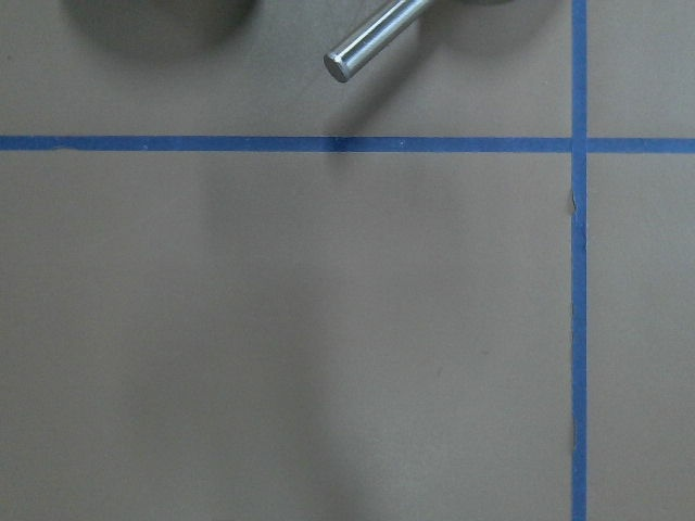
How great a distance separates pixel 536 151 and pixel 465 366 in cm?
15.1

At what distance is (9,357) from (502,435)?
0.329m

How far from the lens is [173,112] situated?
332 mm

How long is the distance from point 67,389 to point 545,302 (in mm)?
320

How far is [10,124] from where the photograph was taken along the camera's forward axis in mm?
330

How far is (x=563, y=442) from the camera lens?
333 millimetres

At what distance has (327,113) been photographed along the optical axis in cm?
33.3

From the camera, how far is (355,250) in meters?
0.333

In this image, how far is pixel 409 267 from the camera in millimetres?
333

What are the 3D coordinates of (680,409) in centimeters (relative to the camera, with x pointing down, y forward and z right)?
(10.1, 33.4, 22.1)

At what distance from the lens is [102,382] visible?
0.330 metres

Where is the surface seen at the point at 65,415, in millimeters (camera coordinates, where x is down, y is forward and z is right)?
(103, 329, -186)

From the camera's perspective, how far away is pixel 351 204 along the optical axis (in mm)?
333

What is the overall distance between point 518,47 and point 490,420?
0.817 feet

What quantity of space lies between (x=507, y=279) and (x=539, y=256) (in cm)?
2.6

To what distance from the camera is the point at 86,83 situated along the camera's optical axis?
0.331 metres

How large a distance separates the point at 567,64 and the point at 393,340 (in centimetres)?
21.7

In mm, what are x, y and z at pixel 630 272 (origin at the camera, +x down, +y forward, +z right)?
(9, 334, 187)
